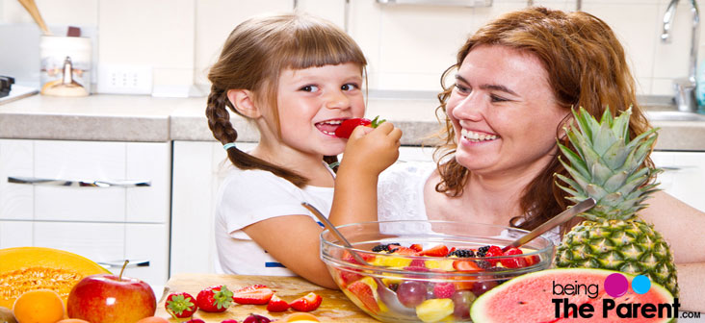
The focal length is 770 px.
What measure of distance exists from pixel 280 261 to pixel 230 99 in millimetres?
488

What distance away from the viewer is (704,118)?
3.11 meters

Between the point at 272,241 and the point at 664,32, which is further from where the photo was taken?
the point at 664,32

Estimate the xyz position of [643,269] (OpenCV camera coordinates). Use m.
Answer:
(0.38, 0.14, 1.01)

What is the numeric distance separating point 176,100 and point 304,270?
1916 millimetres

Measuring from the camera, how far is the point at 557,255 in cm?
112

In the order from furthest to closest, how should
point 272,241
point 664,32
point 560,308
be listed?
point 664,32, point 272,241, point 560,308

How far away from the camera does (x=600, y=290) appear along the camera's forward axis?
99 cm

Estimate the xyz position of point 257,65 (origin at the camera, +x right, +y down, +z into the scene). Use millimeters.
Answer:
(-201, -203, 1643)

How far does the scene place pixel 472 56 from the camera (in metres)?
1.61

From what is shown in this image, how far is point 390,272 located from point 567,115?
74cm

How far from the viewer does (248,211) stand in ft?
4.76

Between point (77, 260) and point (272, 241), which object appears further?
point (272, 241)

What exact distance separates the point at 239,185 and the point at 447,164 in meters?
0.54

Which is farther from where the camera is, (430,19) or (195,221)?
(430,19)

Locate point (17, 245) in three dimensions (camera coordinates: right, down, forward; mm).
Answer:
(-1098, 276, 2539)

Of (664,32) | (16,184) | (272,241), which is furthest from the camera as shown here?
(664,32)

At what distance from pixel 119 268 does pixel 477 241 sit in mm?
1684

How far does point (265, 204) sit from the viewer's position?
1.43 metres

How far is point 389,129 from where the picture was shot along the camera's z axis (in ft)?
5.09

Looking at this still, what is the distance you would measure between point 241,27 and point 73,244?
1204mm

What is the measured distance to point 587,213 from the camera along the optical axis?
1.08 m

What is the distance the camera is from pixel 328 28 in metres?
1.66
